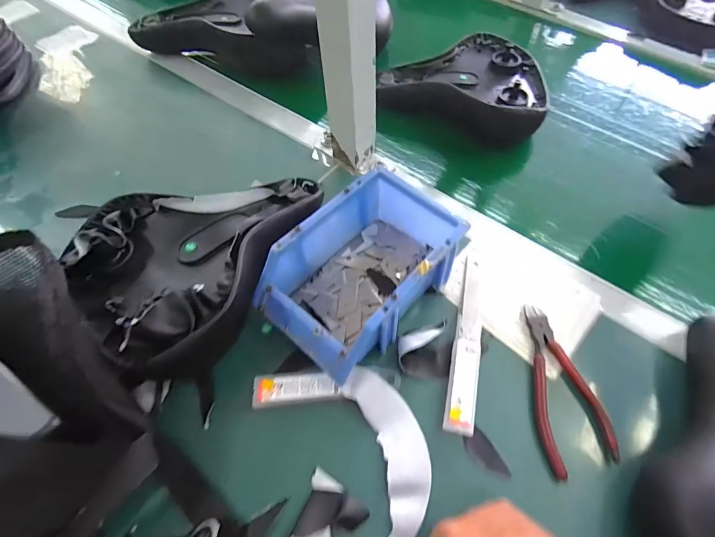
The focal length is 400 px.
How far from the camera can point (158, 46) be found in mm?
670

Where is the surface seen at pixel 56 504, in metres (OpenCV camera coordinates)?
(-0.206, 0.164, 0.302)

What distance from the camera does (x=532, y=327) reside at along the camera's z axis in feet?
1.23

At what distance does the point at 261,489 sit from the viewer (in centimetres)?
32.5

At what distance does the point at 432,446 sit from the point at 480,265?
19.1cm

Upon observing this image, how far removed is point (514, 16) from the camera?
41.30 inches

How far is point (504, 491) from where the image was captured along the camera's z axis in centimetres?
31.4

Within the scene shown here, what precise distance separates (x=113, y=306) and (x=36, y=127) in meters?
0.37

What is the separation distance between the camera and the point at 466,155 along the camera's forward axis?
57.4 centimetres

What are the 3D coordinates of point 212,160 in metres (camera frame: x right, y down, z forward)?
(-0.182, -0.138, 0.535)

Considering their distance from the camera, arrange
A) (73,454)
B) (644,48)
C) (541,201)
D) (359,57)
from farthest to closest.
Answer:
(644,48)
(541,201)
(359,57)
(73,454)

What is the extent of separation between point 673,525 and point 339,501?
0.24 meters

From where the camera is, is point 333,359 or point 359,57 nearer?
point 333,359

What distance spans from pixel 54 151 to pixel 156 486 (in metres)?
0.45

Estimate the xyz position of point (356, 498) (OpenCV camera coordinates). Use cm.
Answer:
(0.1, 18.0, 31.7)

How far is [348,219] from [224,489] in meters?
0.26

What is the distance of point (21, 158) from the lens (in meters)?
0.56

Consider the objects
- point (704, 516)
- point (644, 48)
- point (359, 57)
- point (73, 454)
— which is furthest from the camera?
point (644, 48)

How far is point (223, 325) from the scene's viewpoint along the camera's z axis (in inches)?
13.43

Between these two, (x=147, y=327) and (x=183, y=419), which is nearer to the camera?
(x=147, y=327)

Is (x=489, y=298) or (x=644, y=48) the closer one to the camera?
(x=489, y=298)

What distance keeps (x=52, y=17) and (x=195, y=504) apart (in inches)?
35.04

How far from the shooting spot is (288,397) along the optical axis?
354 mm
